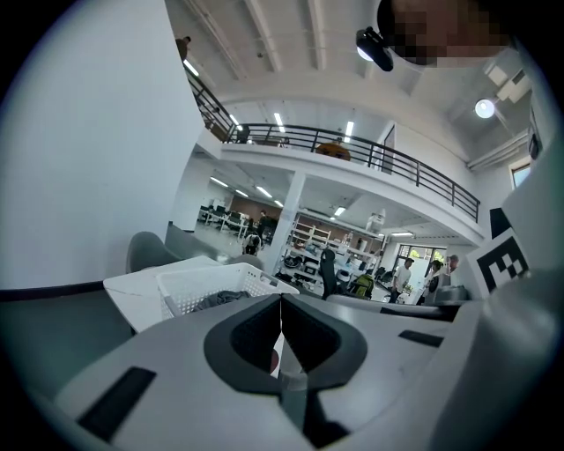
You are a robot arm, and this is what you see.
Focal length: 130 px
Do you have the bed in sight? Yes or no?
no
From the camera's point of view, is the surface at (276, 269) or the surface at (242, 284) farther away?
surface at (276, 269)
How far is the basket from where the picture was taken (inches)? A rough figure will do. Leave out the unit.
14
